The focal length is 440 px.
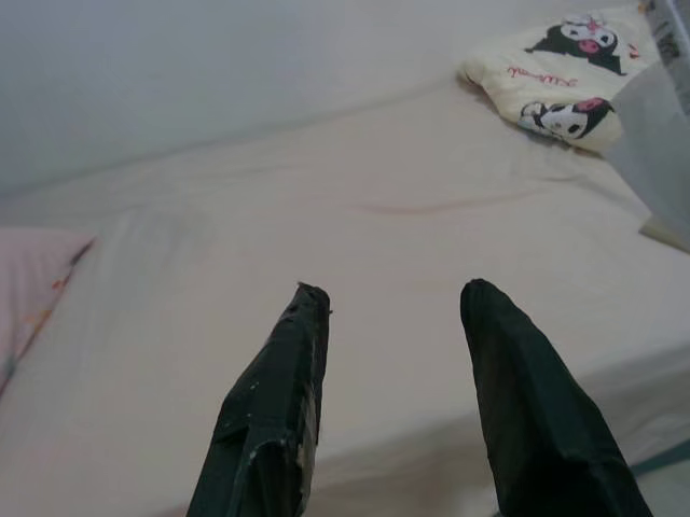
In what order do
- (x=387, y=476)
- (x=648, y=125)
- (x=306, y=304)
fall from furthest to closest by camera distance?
(x=387, y=476)
(x=648, y=125)
(x=306, y=304)

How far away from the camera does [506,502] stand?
0.072 m

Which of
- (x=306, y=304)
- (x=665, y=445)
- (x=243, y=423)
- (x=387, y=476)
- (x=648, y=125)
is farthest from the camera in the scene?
(x=665, y=445)

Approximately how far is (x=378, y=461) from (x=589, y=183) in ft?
1.859

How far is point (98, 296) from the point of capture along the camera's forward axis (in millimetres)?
733

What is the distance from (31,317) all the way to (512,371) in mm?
821

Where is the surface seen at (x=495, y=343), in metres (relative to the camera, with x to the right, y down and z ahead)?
(0.028, 0.017, 0.084)

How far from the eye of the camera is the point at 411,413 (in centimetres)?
49.3

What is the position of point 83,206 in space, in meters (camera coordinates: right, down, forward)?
(-0.578, -0.107, 0.948)

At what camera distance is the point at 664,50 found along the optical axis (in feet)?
0.563

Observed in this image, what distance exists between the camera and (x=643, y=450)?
0.584 m

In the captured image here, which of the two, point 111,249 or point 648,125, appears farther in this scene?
point 111,249

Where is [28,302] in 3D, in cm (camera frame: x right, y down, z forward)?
(-51.4, 7.5, 69.9)

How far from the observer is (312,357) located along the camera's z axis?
0.078 metres

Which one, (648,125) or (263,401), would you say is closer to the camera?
(263,401)

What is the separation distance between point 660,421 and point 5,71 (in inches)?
50.80

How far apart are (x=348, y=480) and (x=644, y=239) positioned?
51.6 centimetres

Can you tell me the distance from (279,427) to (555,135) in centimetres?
88.9

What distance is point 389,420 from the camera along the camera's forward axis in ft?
1.607

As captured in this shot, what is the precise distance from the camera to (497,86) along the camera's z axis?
94.4 centimetres

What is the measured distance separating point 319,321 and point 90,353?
676mm

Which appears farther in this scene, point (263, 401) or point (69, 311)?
point (69, 311)

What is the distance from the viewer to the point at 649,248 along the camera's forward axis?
60.7 cm
